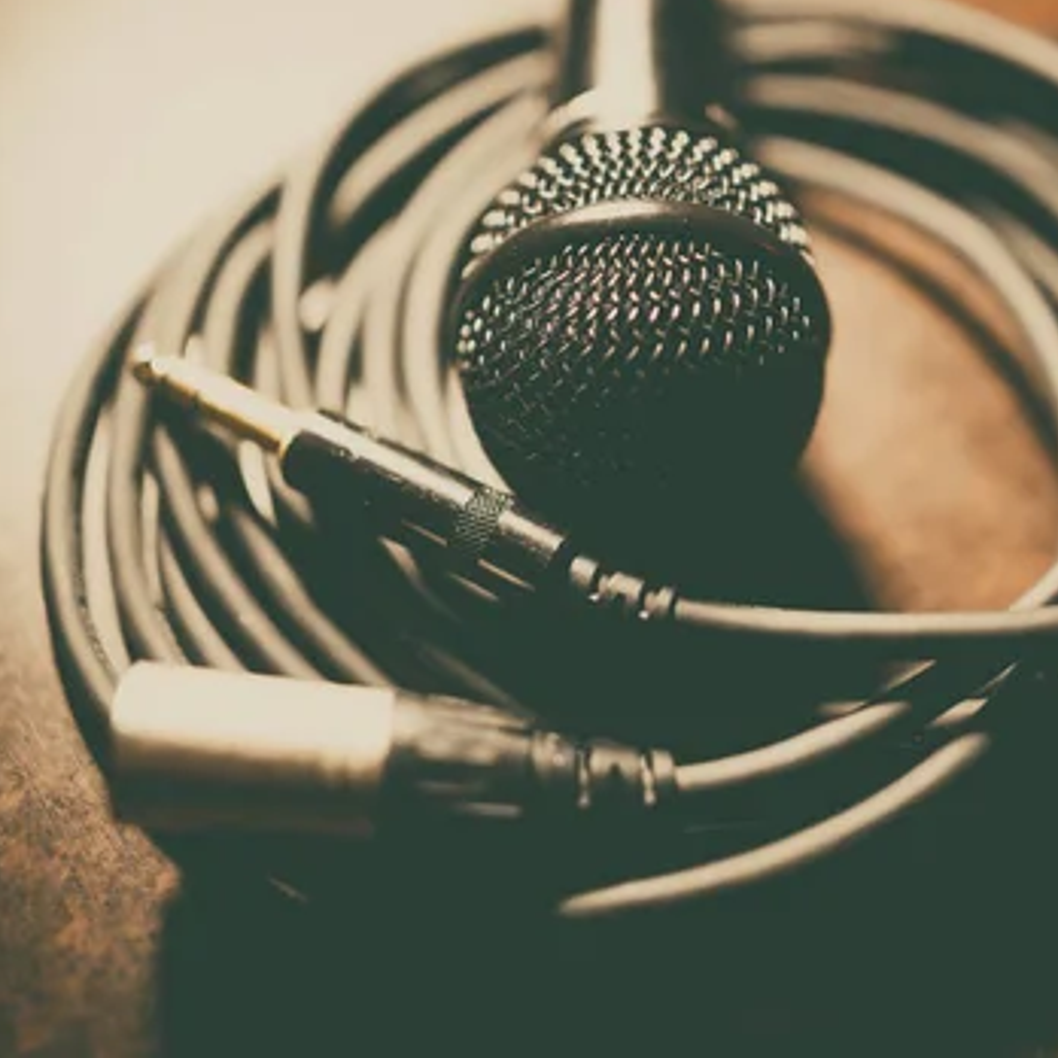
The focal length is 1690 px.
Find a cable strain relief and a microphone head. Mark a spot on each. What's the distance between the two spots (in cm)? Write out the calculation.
Cable strain relief: pixel (600, 776), depth ≈ 21.2 cm
Microphone head: pixel (639, 326), depth ≈ 21.5 cm
Difference in the image plane ≈ 5.7 cm
Depth difference = 21.5 - 21.2 = 0.3 cm
Distance = sqrt(difference in the image plane^2 + depth difference^2) = sqrt(5.7^2 + 0.3^2) = 5.7 cm
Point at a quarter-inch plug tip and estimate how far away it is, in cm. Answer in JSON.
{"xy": [217, 399], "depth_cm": 23.3}
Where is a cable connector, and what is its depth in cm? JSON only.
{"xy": [348, 761], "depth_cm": 20.3}
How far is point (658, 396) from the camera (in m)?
0.216
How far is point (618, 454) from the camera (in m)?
0.220
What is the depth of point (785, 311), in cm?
22.3
